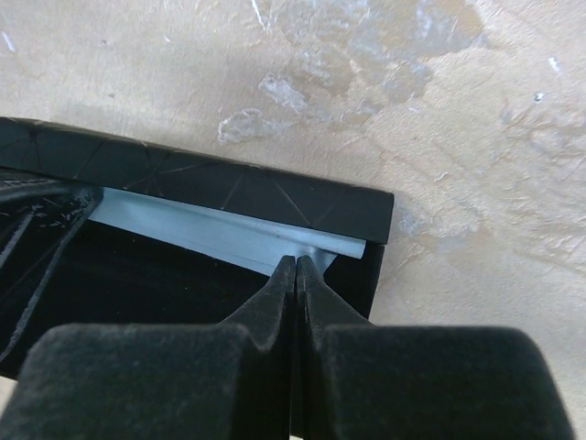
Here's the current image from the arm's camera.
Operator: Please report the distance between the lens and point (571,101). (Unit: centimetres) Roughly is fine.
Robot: 14 centimetres or so.
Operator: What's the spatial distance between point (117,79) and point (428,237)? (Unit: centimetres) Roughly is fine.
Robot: Around 15 centimetres.
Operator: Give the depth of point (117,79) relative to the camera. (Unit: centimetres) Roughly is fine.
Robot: Roughly 16 centimetres from the viewpoint.
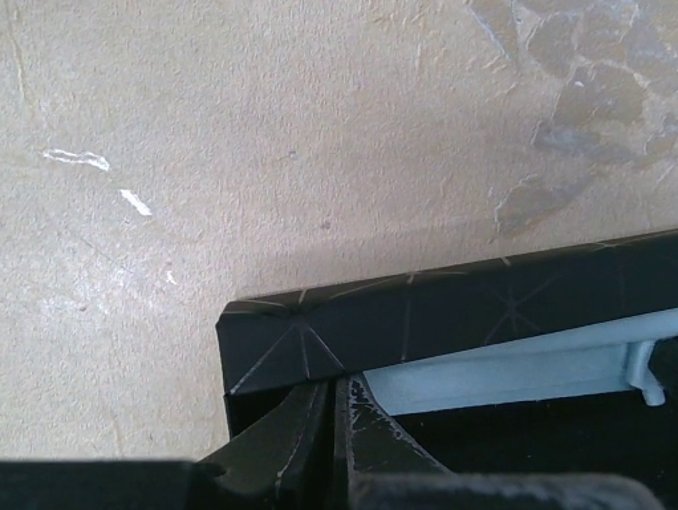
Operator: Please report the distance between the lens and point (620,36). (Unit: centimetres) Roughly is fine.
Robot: 16 centimetres or so.
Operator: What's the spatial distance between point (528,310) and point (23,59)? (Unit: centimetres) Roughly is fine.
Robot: Around 15 centimetres.
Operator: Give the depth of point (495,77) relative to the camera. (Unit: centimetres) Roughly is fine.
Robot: Roughly 16 centimetres from the viewpoint.
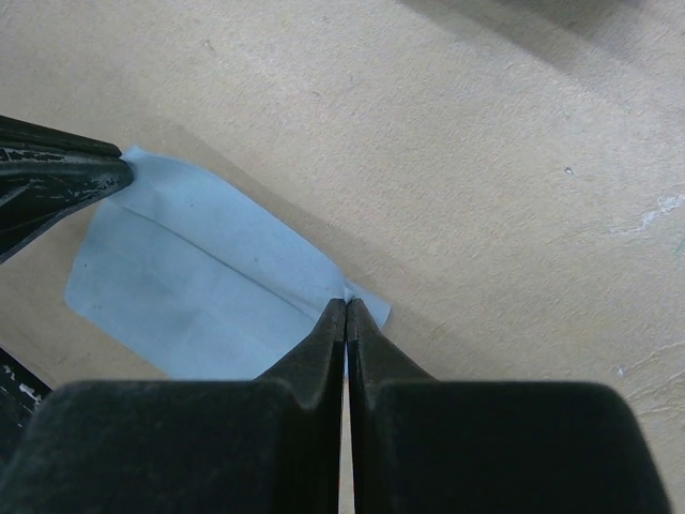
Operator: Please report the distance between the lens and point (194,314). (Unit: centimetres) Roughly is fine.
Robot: 19 centimetres or so.
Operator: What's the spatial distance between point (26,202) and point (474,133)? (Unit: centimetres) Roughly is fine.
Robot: Around 16 centimetres.
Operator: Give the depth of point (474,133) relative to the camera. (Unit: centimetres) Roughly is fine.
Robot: Roughly 16 centimetres from the viewpoint.
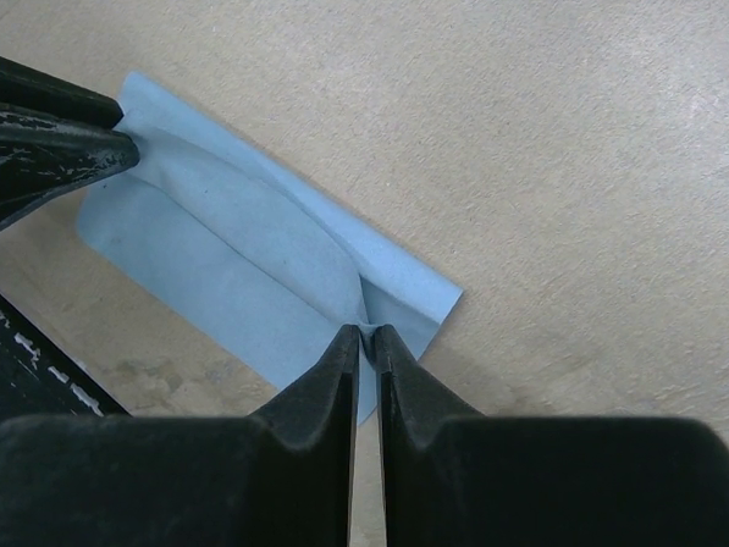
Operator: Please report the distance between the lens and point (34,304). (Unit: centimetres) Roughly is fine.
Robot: 20 centimetres or so.
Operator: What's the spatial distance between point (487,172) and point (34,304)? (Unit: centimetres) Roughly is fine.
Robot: Around 19 centimetres.
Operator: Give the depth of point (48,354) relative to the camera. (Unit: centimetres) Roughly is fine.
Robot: Roughly 20 centimetres from the viewpoint.
